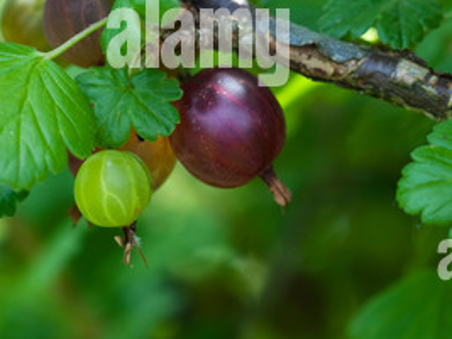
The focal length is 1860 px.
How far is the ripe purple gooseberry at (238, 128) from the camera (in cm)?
27.2
